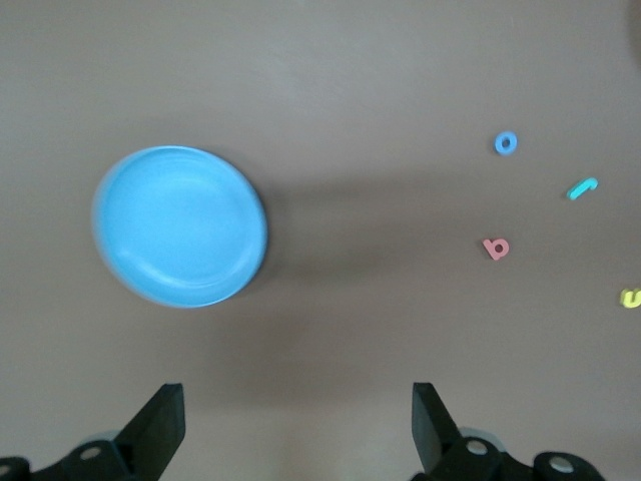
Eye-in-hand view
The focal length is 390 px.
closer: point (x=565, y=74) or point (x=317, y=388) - Point (x=565, y=74).
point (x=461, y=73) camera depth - 42.5 cm.
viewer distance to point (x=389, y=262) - 49.3 cm.
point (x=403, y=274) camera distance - 49.8 cm.
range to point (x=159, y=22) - 41.0 cm.
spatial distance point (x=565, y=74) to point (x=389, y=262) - 28.8 cm.
